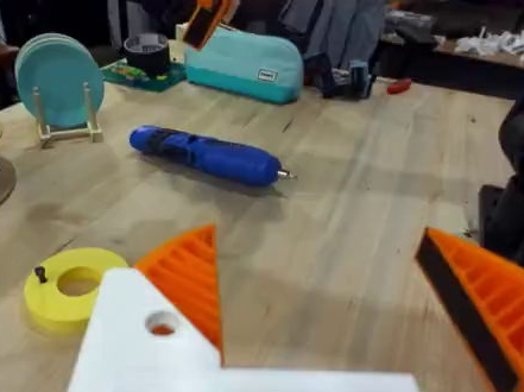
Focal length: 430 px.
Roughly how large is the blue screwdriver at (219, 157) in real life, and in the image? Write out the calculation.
True size ≈ 22.1 cm
Edges: (131, 132), (292, 178)
Size in pixels = sqrt((292 - 131)^2 + (178 - 132)^2) = 167 px
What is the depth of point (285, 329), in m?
0.358
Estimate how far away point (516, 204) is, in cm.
40.8
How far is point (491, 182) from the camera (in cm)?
56.8
